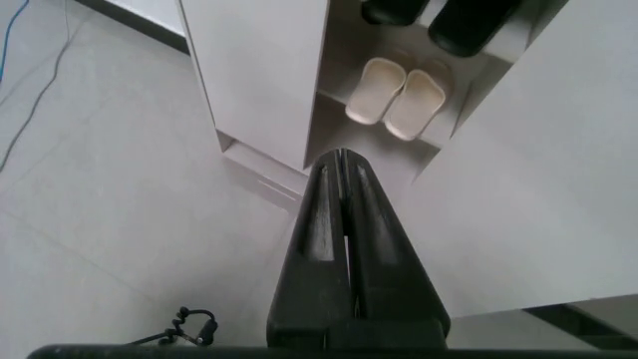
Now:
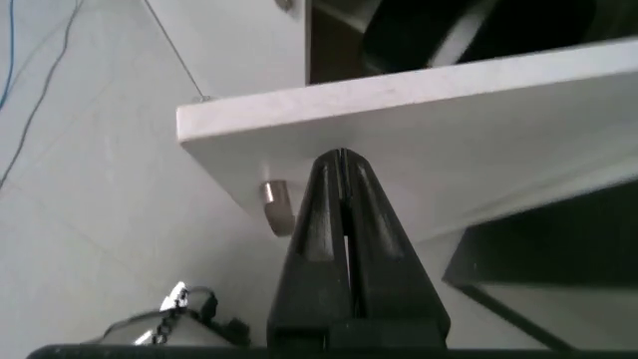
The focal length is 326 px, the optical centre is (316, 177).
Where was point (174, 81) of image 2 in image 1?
[166, 101]
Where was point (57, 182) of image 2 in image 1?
[42, 198]
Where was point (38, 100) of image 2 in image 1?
[24, 122]
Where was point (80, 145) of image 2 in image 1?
[68, 161]
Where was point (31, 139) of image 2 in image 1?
[15, 158]
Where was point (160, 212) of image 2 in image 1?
[154, 219]
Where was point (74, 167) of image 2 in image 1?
[61, 182]
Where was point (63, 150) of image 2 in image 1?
[50, 167]
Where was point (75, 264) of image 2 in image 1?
[58, 279]
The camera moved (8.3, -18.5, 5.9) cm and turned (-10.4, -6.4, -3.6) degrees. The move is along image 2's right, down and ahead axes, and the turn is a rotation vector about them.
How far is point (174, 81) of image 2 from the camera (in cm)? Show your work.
Same point in image 1: (166, 101)
Lens distortion: small
With the camera's turn undone = (166, 101) rotated by (10.4, 6.4, 3.6) degrees = (207, 32)
Parallax in y = 32 - 81 = -49 px
Pixels from centre = 32 - 177 = -145 px
Depth = (focal length × move down - pixels from centre × move ahead) / parallax = (326 × (-18.5) - (-145) × 5.9) / (-49) = (-6031 - (-855.5)) / (-49) = -5175.5 / (-49) = 105.6 cm
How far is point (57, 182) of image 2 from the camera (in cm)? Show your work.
Same point in image 1: (42, 198)
Lens distortion: small
With the camera's turn undone = (42, 198) rotated by (10.4, 6.4, 3.6) degrees = (98, 124)
Parallax in y = 124 - 182 = -58 px
Pixels from centre = 124 - 177 = -53 px
Depth = (focal length × move down - pixels from centre × move ahead) / parallax = (326 × (-18.5) - (-53) × 5.9) / (-58) = (-6031 - (-312.7)) / (-58) = -5718.3 / (-58) = 98.6 cm
